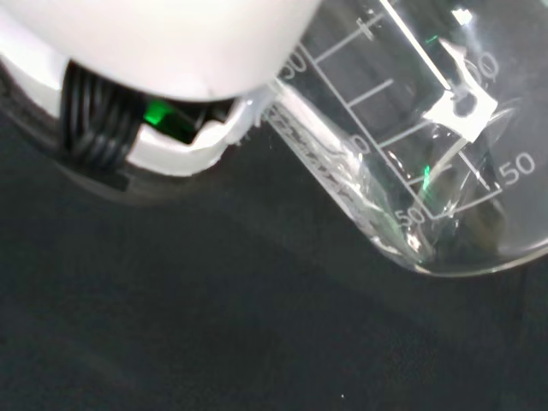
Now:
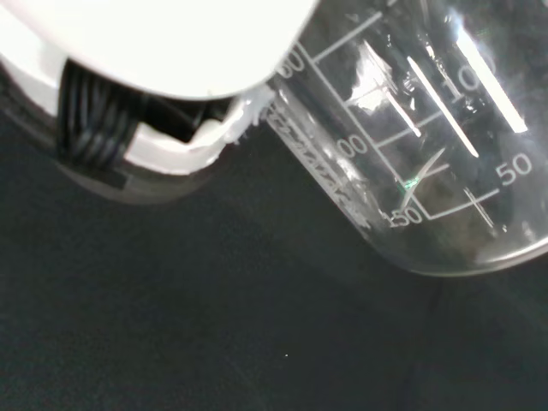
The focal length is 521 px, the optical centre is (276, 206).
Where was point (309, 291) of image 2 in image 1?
[367, 316]
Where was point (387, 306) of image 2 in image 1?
[463, 329]
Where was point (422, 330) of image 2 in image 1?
[510, 355]
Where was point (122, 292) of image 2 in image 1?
[158, 328]
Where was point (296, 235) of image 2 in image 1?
[344, 256]
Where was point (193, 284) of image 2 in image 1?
[235, 315]
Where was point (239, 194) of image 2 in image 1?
[275, 217]
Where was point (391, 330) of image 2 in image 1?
[472, 357]
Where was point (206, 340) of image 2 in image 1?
[255, 376]
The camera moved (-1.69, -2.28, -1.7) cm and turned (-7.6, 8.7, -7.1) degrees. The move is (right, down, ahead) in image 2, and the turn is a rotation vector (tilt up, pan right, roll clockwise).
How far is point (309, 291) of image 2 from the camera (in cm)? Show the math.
Same point in image 1: (367, 316)
Lens distortion: small
With the camera's turn undone = (367, 316) rotated by (7.6, -8.7, 7.1) degrees = (277, 250)
Disparity in y = 250 - 291 = -41 px
Pixels from centre = 250 - 206 = 44 px
Depth = (focal length × move down - pixels from centre × move ahead) / disparity = (521 × (-2.28) - 44 × (-1.7)) / (-41) = (-1187.88 - (-74.8)) / (-41) = -1113.08 / (-41) = 27.1 cm
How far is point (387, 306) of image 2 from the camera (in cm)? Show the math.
Same point in image 1: (463, 329)
Lens distortion: small
With the camera's turn undone = (463, 329) rotated by (7.6, -8.7, 7.1) degrees = (363, 270)
Disparity in y = 270 - 306 = -36 px
Pixels from centre = 270 - 206 = 64 px
Depth = (focal length × move down - pixels from centre × move ahead) / disparity = (521 × (-2.28) - 64 × (-1.7)) / (-36) = (-1187.88 - (-108.8)) / (-36) = -1079.08 / (-36) = 30.0 cm
